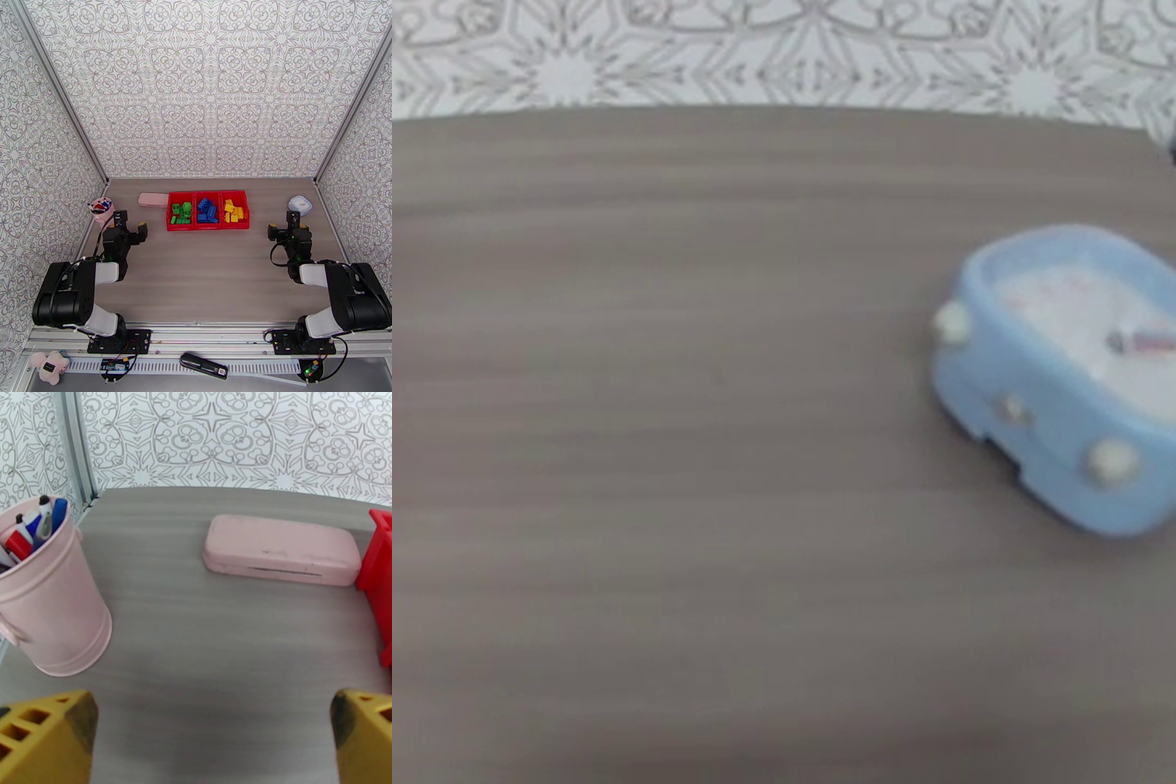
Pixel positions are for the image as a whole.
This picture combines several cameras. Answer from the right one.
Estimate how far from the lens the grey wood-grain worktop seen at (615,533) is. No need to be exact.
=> 229 mm
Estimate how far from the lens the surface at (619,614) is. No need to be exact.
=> 212 mm
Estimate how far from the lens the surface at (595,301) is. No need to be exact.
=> 298 mm
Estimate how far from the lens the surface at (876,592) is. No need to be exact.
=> 222 mm
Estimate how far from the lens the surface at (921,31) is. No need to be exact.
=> 427 mm
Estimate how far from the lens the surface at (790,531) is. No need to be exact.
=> 234 mm
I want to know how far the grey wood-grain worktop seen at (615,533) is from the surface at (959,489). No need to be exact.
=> 96 mm
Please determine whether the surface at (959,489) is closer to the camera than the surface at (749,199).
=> Yes
